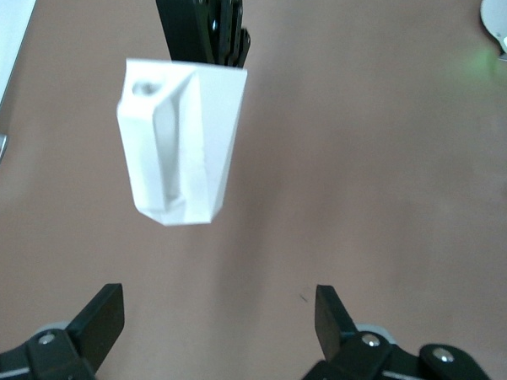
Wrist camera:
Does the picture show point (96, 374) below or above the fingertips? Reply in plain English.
Point (96, 374) appears below the fingertips in the picture.
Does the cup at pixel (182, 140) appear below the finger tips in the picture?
No.
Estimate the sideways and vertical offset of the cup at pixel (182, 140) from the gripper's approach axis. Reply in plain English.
Move 1.1 inches left and 3.3 inches up.
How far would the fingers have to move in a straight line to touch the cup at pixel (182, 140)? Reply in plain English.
4.5 inches.
